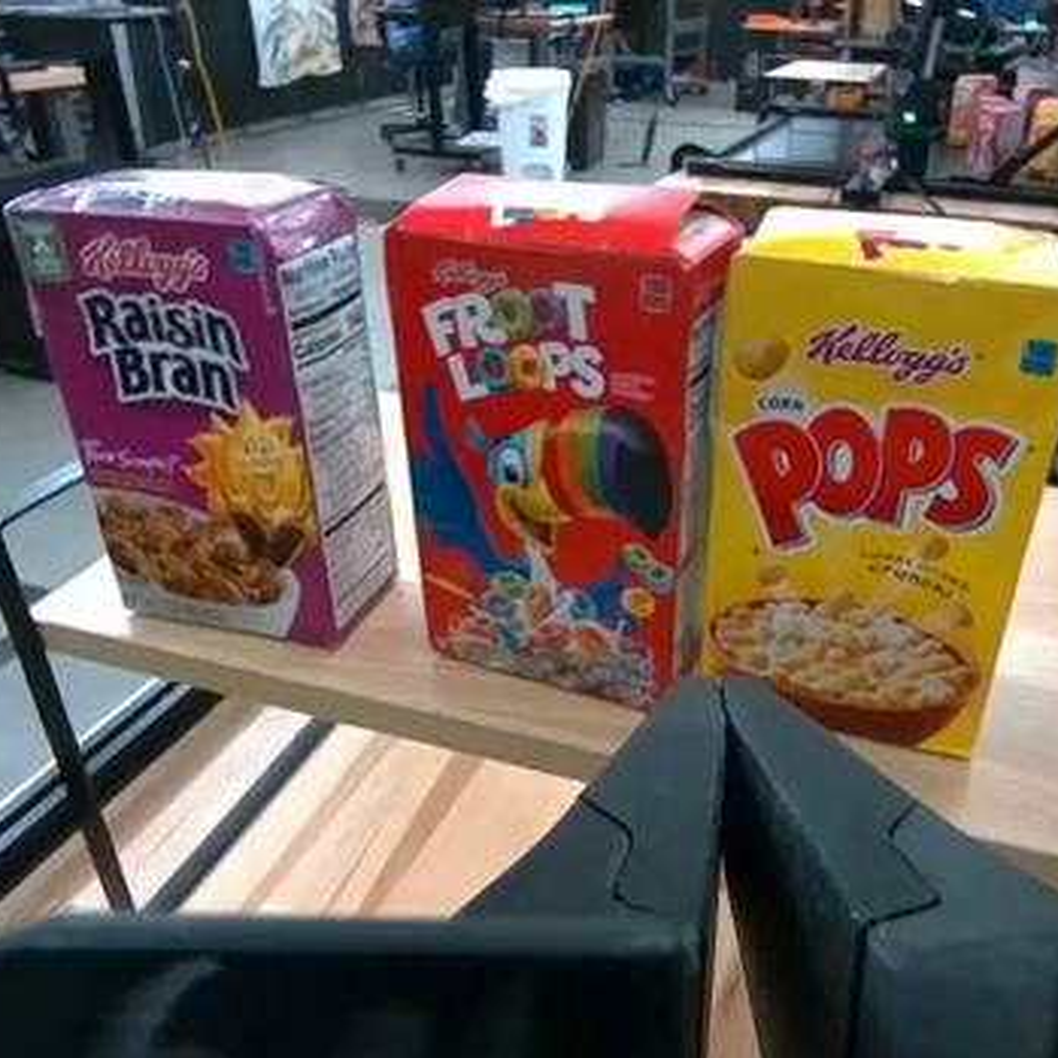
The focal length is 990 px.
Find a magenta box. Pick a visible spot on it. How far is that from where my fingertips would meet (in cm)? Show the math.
Where the fingertips would meet: at (728, 725), depth ≈ 11.0 cm
Magenta box: at (189, 262), depth ≈ 23.2 cm
Ahead = object depth - fingertip depth = 23.2 - 11.0 = 12.2 cm
Right of the fingertips ≈ -11.6 cm
Down from the fingertips ≈ -8.8 cm
Total distance = sqrt(ahead^2 + right^2 + down^2) = sqrt(12.2^2 + (-11.6)^2 + (-8.8)^2) = 19.0 cm
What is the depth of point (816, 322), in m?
0.21
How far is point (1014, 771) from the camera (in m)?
0.25
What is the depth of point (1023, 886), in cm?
6.3
